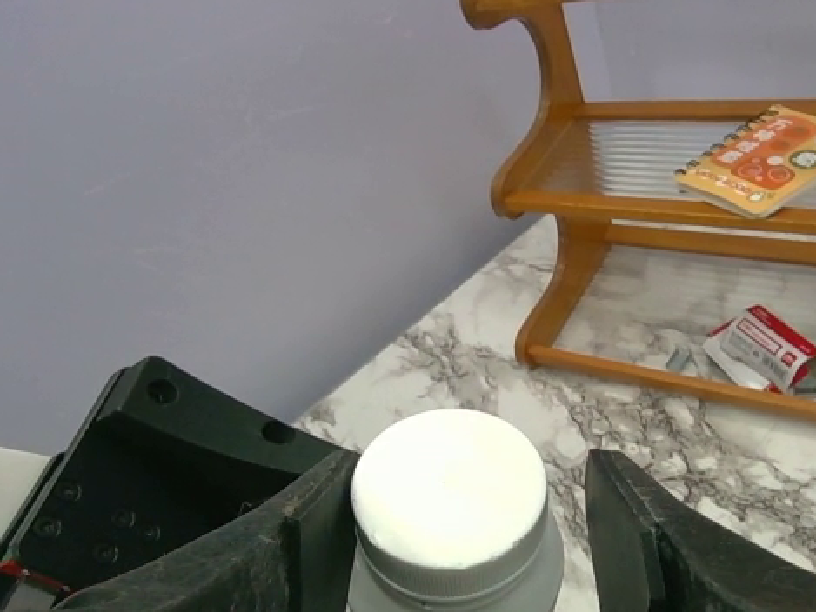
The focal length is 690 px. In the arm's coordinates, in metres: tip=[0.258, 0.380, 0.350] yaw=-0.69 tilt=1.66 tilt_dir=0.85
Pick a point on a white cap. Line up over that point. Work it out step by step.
White cap: pixel (449, 489)
Spot straight below the gripper: (472, 462)
Gap right in the image ≈ -0.001 m
Gap up in the image ≈ -0.013 m
Image right, in the arm's axes = (cos(yaw), sin(yaw)) = (cos(-0.69), sin(-0.69)) = (0.771, -0.637)
Image up, in the arm's axes = (-sin(yaw), cos(yaw)) = (0.637, 0.771)
Move = gap right × image right + gap up × image up = -0.001 × (0.771, -0.637) + (-0.013) × (0.637, 0.771) = (-0.009, -0.009) m
Goal = tip + move = (0.258, 0.380) + (-0.009, -0.009) = (0.249, 0.371) m
Distance to move = √((-0.009)² + (-0.009)²) = 0.013 m
Already lined up (within 0.02 m)? 0.013 < 0.02, so yes
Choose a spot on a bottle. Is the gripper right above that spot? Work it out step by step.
Bottle: pixel (456, 579)
Spot straight below the gripper: (472, 462)
Gap right in the image ≈ -0.001 m
Gap up in the image ≈ -0.030 m
Image right, in the arm's axes = (cos(yaw), sin(yaw)) = (cos(-0.69), sin(-0.69)) = (0.771, -0.637)
Image up, in the arm's axes = (-sin(yaw), cos(yaw)) = (0.637, 0.771)
Move = gap right × image right + gap up × image up = -0.001 × (0.771, -0.637) + (-0.030) × (0.637, 0.771) = (-0.020, -0.022) m
Goal = tip + move = (0.258, 0.380) + (-0.020, -0.022) = (0.238, 0.358) m
Distance to move = √((-0.020)² + (-0.022)²) = 0.030 m
Lined up (within 0.02 m)? 0.030 ≥ 0.02, so no
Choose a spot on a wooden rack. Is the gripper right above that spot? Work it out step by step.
Wooden rack: pixel (592, 166)
Spot straight below the gripper: (472, 462)
Gap right in the image ≈ 0.038 m
Gap up in the image ≈ 0.403 m
Image right, in the arm's axes = (cos(yaw), sin(yaw)) = (cos(-0.69), sin(-0.69)) = (0.771, -0.637)
Image up, in the arm's axes = (-sin(yaw), cos(yaw)) = (0.637, 0.771)
Move = gap right × image right + gap up × image up = 0.038 × (0.771, -0.637) + 0.403 × (0.637, 0.771) = (0.286, 0.287) m
Goal = tip + move = (0.258, 0.380) + (0.286, 0.287) = (0.544, 0.667) m
Distance to move = √(0.286² + 0.287²) = 0.405 m
Lined up (within 0.02 m)? 0.405 ≥ 0.02, so no
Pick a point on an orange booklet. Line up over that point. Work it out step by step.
Orange booklet: pixel (785, 150)
Spot straight below the gripper: (472, 462)
Gap right in the image ≈ 0.163 m
Gap up in the image ≈ 0.332 m
Image right, in the arm's axes = (cos(yaw), sin(yaw)) = (cos(-0.69), sin(-0.69)) = (0.771, -0.637)
Image up, in the arm's axes = (-sin(yaw), cos(yaw)) = (0.637, 0.771)
Move = gap right × image right + gap up × image up = 0.163 × (0.771, -0.637) + 0.332 × (0.637, 0.771) = (0.337, 0.152) m
Goal = tip + move = (0.258, 0.380) + (0.337, 0.152) = (0.595, 0.532) m
Distance to move = √(0.337² + 0.152²) = 0.370 m
Already lined up (within 0.02 m)? 0.370 ≥ 0.02, so no
